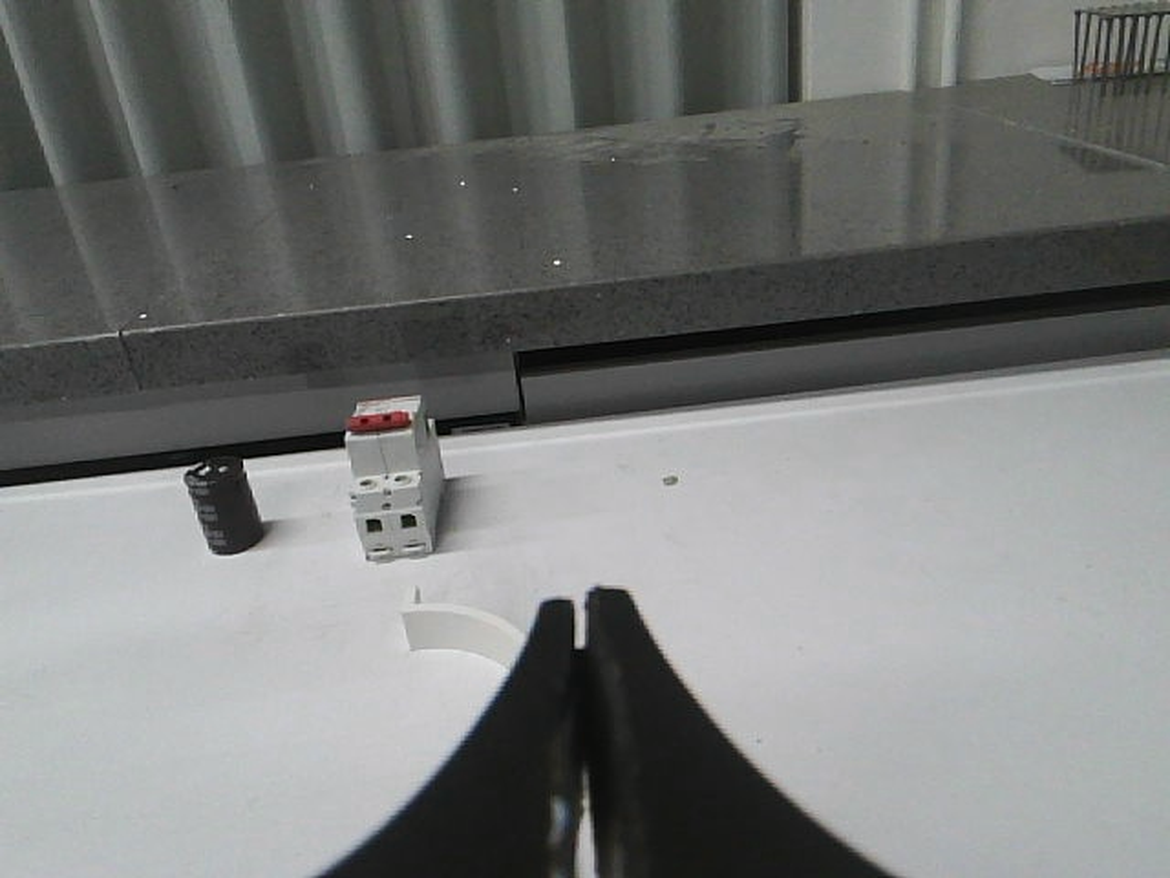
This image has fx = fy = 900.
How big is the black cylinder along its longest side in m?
0.051 meters
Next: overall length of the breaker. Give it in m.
0.082 meters
